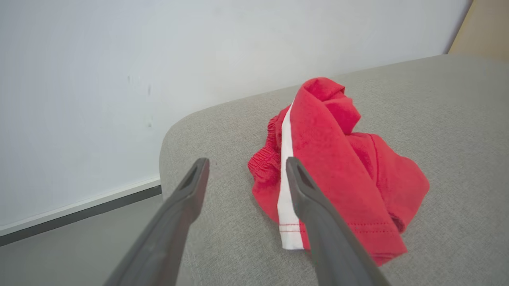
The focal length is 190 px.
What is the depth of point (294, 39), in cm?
49.5
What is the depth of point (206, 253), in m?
0.187
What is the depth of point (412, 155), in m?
0.223
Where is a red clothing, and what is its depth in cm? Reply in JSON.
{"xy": [359, 183], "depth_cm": 13.4}
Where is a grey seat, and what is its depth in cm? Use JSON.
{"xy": [432, 100], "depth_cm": 30.5}
